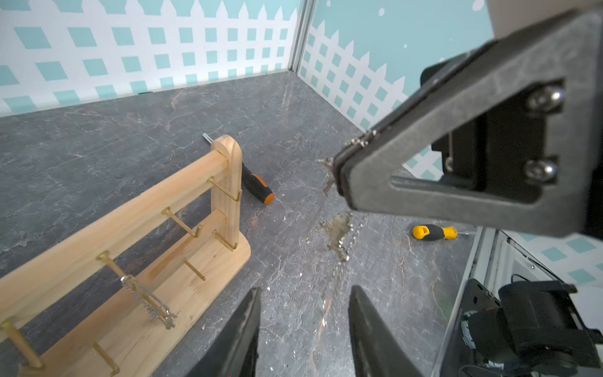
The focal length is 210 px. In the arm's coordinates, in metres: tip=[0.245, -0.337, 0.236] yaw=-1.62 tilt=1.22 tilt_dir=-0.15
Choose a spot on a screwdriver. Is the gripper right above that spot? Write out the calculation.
Screwdriver: at (254, 183)
Going straight down, the gripper lands at: (256, 355)
Error right in the image ≈ -0.039 m
Error up in the image ≈ 0.221 m
Image right, in the arm's axes = (cos(yaw), sin(yaw)) = (cos(-1.62), sin(-1.62)) = (-0.049, -0.999)
Image up, in the arm's axes = (-sin(yaw), cos(yaw)) = (0.999, -0.049)
Move = error right × image right + error up × image up = -0.039 × (-0.049, -0.999) + 0.221 × (0.999, -0.049) = (0.223, 0.028) m
New position = tip + move = (0.245, -0.337) + (0.223, 0.028) = (0.468, -0.309) m
Length of the move = √(0.223² + 0.028²) = 0.225 m
Lined up (within 0.02 m)? 0.225 ≥ 0.02, so no
